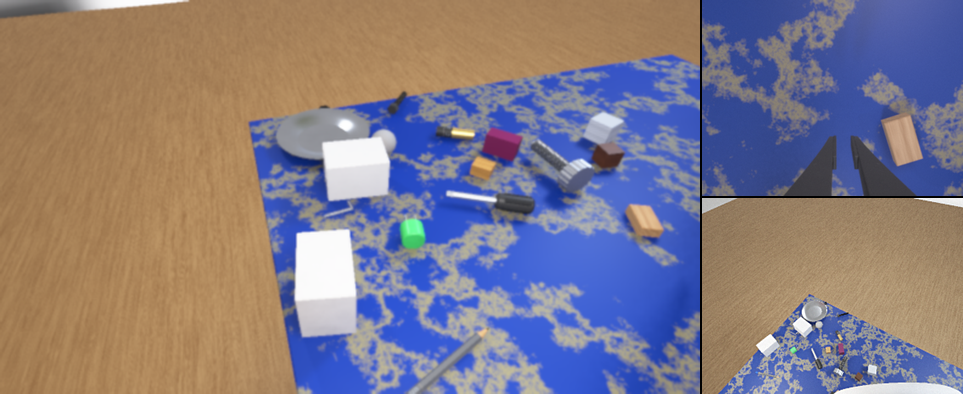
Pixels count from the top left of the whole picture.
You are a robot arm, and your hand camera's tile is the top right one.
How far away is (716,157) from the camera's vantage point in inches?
8.78

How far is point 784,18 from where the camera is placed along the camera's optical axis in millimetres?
204

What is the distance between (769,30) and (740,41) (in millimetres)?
33

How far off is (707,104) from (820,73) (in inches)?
4.91

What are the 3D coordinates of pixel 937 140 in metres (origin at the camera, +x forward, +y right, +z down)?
(0.217, 0.111, 0.046)

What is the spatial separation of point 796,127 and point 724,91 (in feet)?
0.275

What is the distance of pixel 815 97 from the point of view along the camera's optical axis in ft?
0.698

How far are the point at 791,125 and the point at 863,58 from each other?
0.338ft

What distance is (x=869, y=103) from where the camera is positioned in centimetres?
21.3

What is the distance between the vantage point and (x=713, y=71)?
211 millimetres

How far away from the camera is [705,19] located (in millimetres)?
205

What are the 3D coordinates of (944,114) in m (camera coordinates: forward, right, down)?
(0.213, 0.116, 0.017)

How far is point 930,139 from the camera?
216 millimetres

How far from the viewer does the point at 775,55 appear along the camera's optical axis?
0.208 metres
